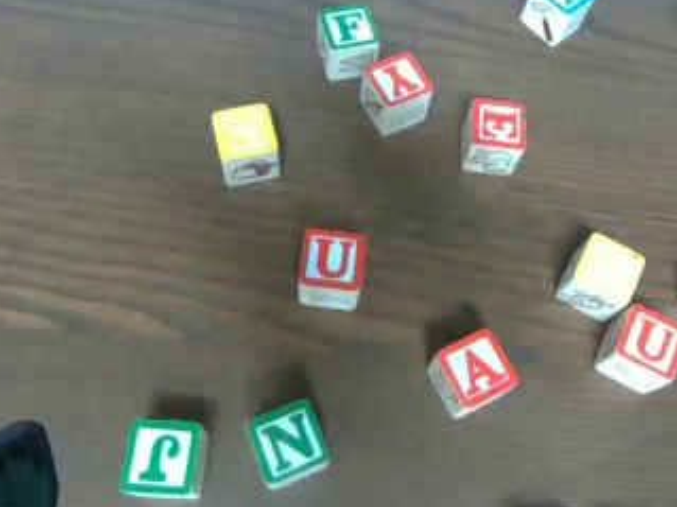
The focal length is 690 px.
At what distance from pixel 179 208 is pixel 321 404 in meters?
0.129

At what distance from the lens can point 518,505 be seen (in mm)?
326

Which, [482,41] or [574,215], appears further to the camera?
[482,41]

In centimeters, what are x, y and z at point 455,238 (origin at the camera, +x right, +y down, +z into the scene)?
(6.5, -0.8, 37.7)

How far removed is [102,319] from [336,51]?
19.0 cm

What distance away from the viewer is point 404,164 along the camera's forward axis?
393mm

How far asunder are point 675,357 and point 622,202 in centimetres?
10.2

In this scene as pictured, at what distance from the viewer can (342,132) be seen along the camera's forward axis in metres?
0.399

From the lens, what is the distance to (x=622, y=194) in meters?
0.392

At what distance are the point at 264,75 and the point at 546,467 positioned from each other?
0.267 metres

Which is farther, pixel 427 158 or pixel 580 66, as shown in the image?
pixel 580 66

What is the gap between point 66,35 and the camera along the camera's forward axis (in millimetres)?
417

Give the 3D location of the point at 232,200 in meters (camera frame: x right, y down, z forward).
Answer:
(-0.057, -0.029, 0.379)

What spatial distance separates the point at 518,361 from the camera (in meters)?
0.352

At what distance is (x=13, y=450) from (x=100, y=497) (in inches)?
9.96

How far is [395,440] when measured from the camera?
335 millimetres

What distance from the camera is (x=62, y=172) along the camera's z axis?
1.251 feet

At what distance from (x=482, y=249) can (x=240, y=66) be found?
0.590ft

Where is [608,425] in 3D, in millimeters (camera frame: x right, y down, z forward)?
(135, 86, 342)

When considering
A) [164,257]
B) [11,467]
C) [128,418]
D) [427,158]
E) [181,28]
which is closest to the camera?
[11,467]

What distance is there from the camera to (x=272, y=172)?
379 millimetres

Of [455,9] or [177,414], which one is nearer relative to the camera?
[177,414]

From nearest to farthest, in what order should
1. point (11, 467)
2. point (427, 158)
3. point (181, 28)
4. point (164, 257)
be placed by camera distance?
1. point (11, 467)
2. point (164, 257)
3. point (427, 158)
4. point (181, 28)
